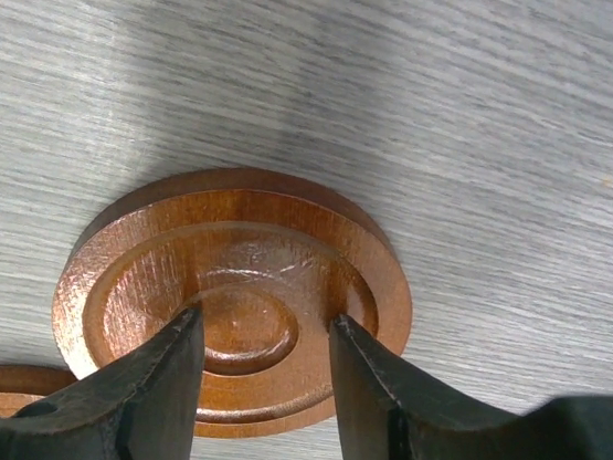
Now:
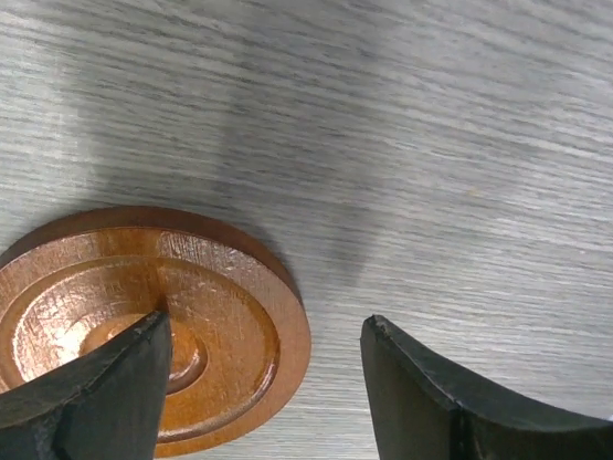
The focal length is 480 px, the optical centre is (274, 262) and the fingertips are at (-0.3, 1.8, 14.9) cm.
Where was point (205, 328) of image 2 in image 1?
[302, 308]
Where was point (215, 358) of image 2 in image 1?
[306, 340]
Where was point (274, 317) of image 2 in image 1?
[379, 302]
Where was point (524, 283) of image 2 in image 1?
out of view
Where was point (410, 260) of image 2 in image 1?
[523, 251]
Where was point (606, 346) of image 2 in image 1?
out of view
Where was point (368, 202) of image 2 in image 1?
[495, 184]
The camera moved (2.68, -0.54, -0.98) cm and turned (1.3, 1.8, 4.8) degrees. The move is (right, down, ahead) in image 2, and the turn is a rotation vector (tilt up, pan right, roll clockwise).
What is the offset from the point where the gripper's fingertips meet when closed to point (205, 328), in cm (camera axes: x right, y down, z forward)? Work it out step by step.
In image 1: (302, 308)
Lens distortion: small
With the camera's turn undone = (302, 308) rotated by (-1.3, -1.8, -4.8) degrees = (291, 317)
Disparity in x = 291 - 205 = 86 px
Pixels from centre = 291 - 274 = 17 px
Depth = (focal length × move right - pixels from centre × move ahead) / disparity = (480 × 2.68 - 17 × (-0.98)) / 86 = (1286.4 - (-16.66)) / 86 = 1303.06 / 86 = 15.2 cm
Right of the camera = (x - centre x) × depth / focal length = (205 - 274) × 15.2 / 480 = -2.2 cm
Down from the camera = (y - centre y) × depth / focal length = (328 - 262) × 15.2 / 480 = 2.1 cm
From the fingertips = (right, down, depth) - fingertips = (-2.2, 2.1, 15.2) - (-0.3, 1.8, 14.9) = (-1.9, 0.3, 0.3) cm
Between the fingers? yes
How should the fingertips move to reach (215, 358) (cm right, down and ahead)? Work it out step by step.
In image 1: (306, 340)
Lens distortion: small
With the camera's turn undone = (306, 340) rotated by (-1.3, -1.8, -4.8) degrees = (298, 349)
Disparity in x = 298 - 215 = 83 px
Pixels from centre = 298 - 274 = 24 px
Depth = (focal length × move right - pixels from centre × move ahead) / disparity = (480 × 2.68 - 24 × (-0.98)) / 83 = (1286.4 - (-23.52)) / 83 = 1309.92 / 83 = 15.8 cm
Right of the camera = (x - centre x) × depth / focal length = (215 - 274) × 15.8 / 480 = -1.9 cm
Down from the camera = (y - centre y) × depth / focal length = (358 - 262) × 15.8 / 480 = 3.2 cm
From the fingertips = (right, down, depth) - fingertips = (-1.9, 3.2, 15.8) - (-0.3, 1.8, 14.9) = (-1.6, 1.4, 0.9) cm
Between the fingers? maybe
